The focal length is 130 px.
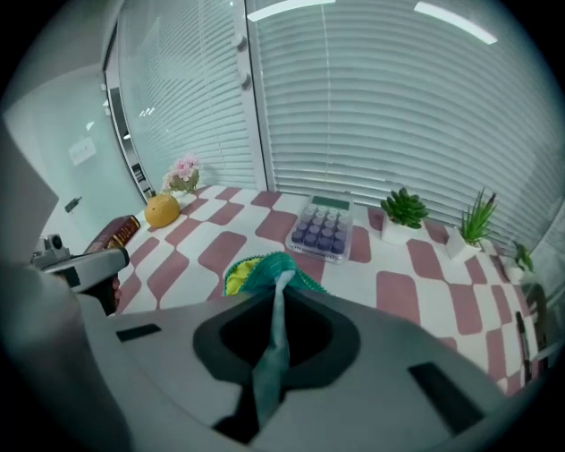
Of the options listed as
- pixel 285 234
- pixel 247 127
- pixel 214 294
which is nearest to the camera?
pixel 214 294

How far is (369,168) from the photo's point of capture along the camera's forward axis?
254mm

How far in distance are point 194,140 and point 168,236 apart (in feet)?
1.22

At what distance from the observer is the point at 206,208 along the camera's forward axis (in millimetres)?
336

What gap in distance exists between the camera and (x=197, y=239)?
0.810 ft

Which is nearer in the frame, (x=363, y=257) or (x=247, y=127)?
(x=363, y=257)

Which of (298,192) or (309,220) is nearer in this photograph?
(309,220)

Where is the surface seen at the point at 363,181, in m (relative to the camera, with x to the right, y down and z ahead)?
(0.189, -0.104, 0.278)

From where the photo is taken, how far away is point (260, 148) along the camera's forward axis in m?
0.30

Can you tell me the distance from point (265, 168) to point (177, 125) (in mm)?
444

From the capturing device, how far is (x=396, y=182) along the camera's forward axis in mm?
242

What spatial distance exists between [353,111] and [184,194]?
55.8cm

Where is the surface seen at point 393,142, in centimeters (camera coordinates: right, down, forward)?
(22.4, -16.6, 19.8)

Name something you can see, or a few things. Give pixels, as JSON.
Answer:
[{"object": "pouch", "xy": [269, 291]}]

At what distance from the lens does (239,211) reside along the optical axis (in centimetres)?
30.5

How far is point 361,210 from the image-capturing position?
0.27 m

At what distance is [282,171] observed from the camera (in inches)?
13.89

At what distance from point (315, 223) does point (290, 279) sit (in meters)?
0.12
